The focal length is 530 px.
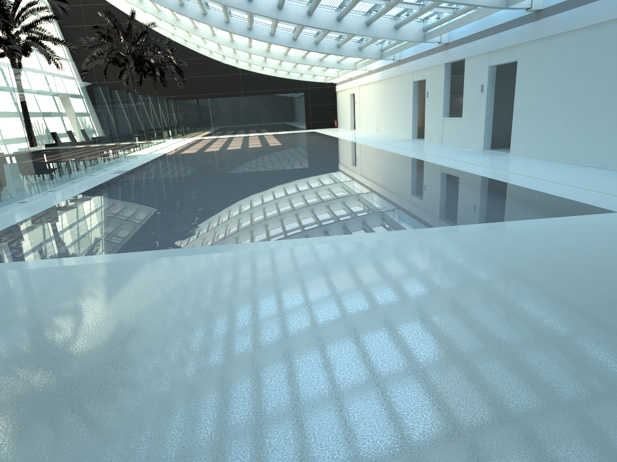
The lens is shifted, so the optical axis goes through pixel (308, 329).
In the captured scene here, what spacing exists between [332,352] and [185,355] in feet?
3.09

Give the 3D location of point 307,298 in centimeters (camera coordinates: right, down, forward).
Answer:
(-1, -25, 427)

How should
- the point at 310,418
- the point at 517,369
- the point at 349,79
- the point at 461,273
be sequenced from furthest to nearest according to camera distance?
the point at 349,79 → the point at 461,273 → the point at 517,369 → the point at 310,418

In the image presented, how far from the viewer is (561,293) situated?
4025mm

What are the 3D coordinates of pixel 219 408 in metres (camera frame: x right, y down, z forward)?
(-0.46, 0.42, 2.74)

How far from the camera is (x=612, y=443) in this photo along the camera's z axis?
89.6 inches

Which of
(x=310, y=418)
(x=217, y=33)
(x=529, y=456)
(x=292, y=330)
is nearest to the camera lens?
(x=529, y=456)

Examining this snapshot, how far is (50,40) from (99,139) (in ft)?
29.4

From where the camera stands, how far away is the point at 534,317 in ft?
11.8

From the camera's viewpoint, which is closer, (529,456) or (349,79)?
(529,456)

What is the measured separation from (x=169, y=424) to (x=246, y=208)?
6656 millimetres

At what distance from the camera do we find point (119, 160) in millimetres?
19756

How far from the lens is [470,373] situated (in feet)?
9.61

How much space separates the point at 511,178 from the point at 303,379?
8747 millimetres

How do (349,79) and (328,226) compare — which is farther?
(349,79)

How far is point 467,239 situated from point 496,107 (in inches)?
501

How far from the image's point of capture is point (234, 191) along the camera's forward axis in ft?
35.5

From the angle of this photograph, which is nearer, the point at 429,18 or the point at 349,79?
the point at 429,18

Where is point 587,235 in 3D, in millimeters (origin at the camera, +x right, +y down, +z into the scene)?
(2975, -995, 5608)

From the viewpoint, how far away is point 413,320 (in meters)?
3.70

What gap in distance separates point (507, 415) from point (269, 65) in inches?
1403

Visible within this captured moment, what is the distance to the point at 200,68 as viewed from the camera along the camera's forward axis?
39.0 m

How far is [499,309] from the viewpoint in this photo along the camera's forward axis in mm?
3794
